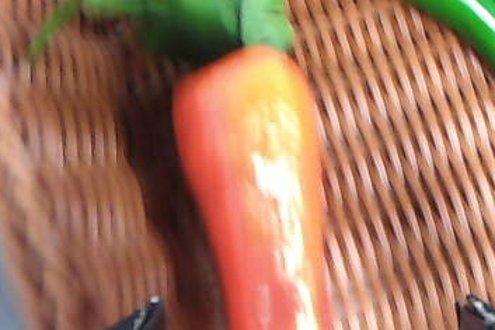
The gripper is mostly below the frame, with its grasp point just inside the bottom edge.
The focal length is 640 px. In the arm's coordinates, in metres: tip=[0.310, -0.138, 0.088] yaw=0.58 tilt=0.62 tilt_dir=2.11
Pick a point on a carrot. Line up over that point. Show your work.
Carrot: pixel (262, 260)
Where the gripper would land: (310, 329)
Error right in the image ≈ -0.012 m
Error up in the image ≈ 0.018 m
Image right, in the arm's axes = (cos(yaw), sin(yaw)) = (cos(0.58), sin(0.58)) = (0.836, 0.548)
Image up, in the arm's axes = (-sin(yaw), cos(yaw)) = (-0.548, 0.836)
Move = error right * image right + error up * image up = -0.012 * (0.836, 0.548) + 0.018 * (-0.548, 0.836) = (-0.020, 0.008) m
Target = tip + move = (0.310, -0.138) + (-0.020, 0.008) = (0.290, -0.130) m
Length of the move = sqrt((-0.020)^2 + 0.008^2) = 0.022 m
Lined up already (within 0.02 m)? 0.022 >= 0.02, so no
